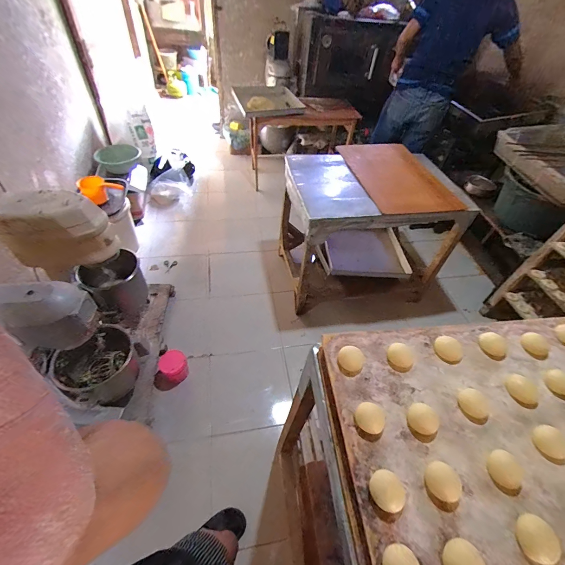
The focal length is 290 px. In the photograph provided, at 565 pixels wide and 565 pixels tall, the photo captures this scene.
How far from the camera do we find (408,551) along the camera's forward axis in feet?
1.31

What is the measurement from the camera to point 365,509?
1.459ft

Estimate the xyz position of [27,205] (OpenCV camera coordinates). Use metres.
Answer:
(-0.976, -0.296, 1.129)

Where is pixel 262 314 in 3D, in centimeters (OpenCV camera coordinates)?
(-12.4, 20.1, 186.1)

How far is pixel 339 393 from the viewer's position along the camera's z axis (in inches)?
22.14

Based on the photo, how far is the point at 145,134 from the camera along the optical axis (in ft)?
8.06

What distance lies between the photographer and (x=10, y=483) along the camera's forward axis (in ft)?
0.27

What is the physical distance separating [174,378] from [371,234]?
1409 millimetres

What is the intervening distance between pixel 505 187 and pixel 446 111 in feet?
2.52

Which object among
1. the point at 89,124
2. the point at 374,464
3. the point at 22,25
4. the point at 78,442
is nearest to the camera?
the point at 78,442

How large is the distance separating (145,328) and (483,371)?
155.8 centimetres

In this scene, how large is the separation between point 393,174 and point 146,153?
6.596ft

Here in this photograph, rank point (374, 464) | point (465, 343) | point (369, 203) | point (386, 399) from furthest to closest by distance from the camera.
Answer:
point (369, 203), point (465, 343), point (386, 399), point (374, 464)

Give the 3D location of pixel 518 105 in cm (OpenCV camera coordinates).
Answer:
(155.9, -117.0, 194.8)

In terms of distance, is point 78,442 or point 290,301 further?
point 290,301

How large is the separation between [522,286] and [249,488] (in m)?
1.86

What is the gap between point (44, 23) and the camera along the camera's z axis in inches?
66.84

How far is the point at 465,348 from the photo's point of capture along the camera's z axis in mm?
635

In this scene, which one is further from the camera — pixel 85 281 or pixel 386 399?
pixel 85 281

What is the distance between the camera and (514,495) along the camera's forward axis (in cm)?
46.7

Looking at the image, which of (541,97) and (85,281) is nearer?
(85,281)

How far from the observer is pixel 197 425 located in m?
1.48

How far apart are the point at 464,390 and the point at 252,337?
1.32 m
